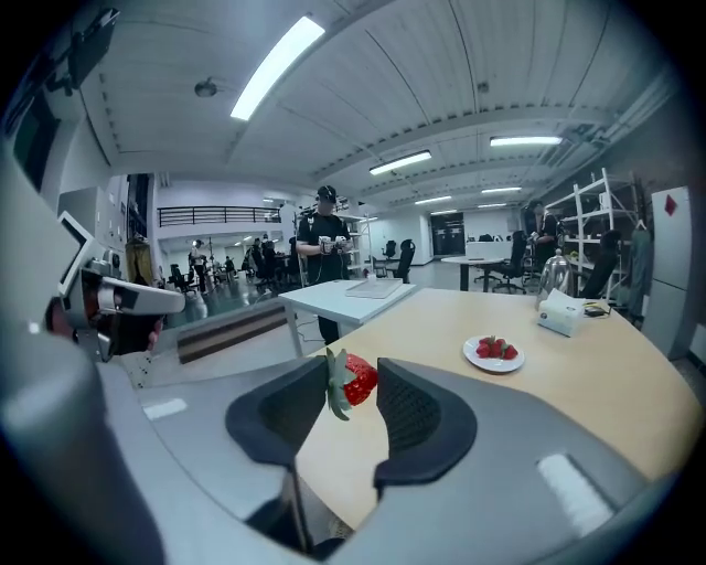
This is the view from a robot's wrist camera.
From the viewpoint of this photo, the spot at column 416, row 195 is 472.5cm away.
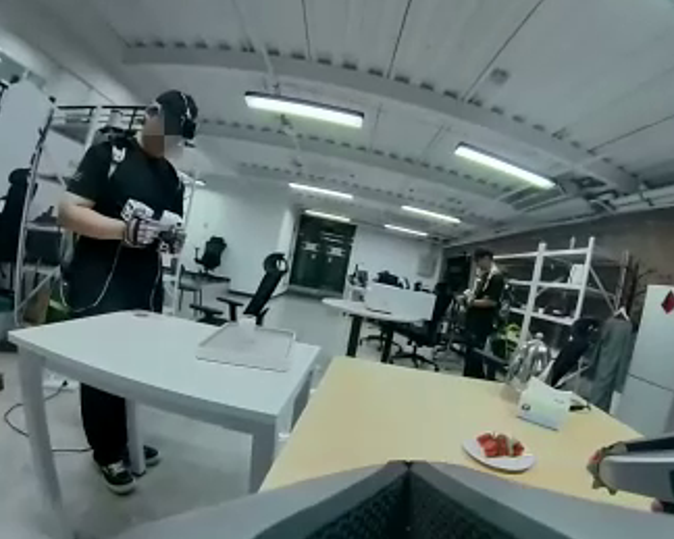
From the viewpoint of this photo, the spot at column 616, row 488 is 13.8cm away.
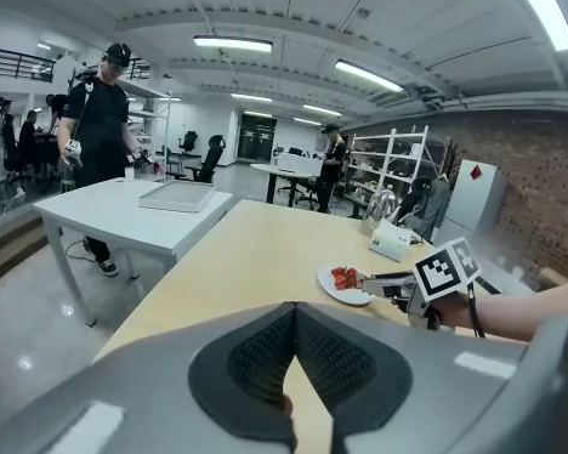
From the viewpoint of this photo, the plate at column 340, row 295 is 38.4cm away.
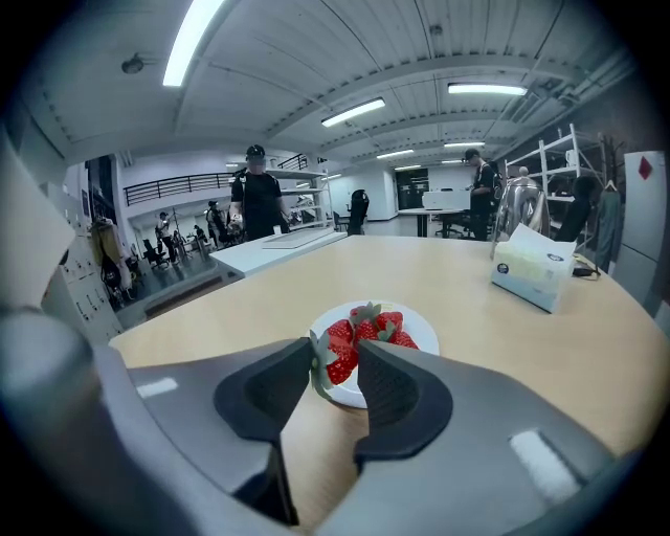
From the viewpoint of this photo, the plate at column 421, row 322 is 17.2cm away.
